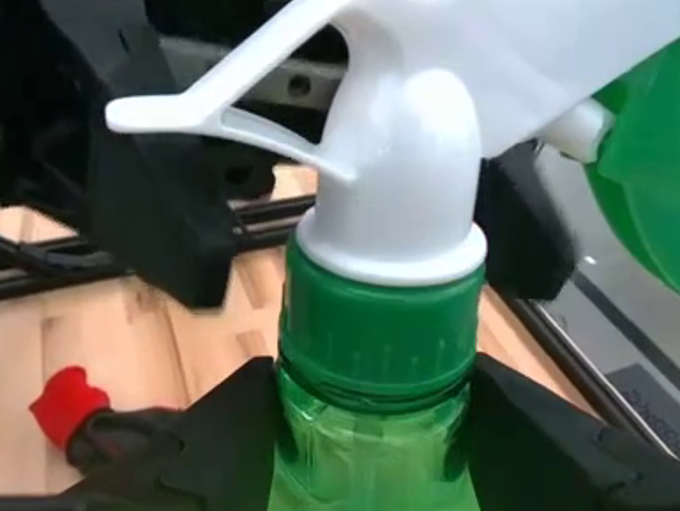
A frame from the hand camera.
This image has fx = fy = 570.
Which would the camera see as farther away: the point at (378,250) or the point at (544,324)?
Measured from the camera, the farther of the point at (378,250) and the point at (544,324) is the point at (544,324).
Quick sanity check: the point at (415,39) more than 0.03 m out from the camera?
Yes.
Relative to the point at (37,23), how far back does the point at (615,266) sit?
The camera's distance to the point at (615,266) is greater than its distance to the point at (37,23) by 2.062 m.
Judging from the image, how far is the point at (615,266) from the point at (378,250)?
The segment joining the point at (615,266) and the point at (378,250) has a length of 2.318 m.
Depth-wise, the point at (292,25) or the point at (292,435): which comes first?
Depth-wise, of the point at (292,25) and the point at (292,435), the nearer is the point at (292,25).
